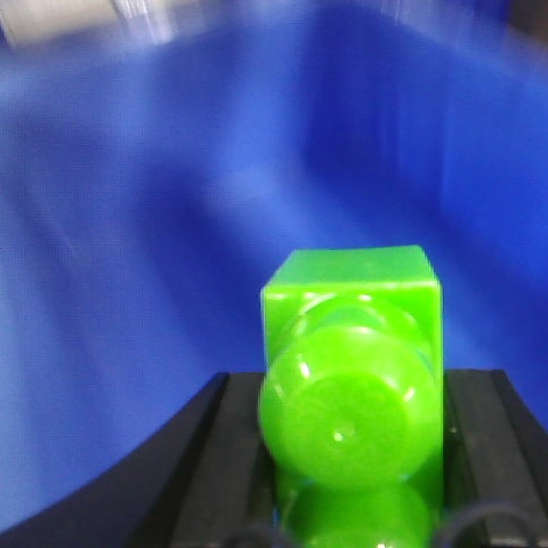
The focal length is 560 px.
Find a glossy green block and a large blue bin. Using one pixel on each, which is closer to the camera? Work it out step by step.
Glossy green block: pixel (352, 396), depth: about 8.5 cm
Large blue bin: pixel (166, 171), depth: about 47.3 cm
Compare the depths: 8.5 < 47.3
Closer: glossy green block
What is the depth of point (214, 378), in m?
0.111
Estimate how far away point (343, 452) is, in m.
0.087
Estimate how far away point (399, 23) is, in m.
0.421
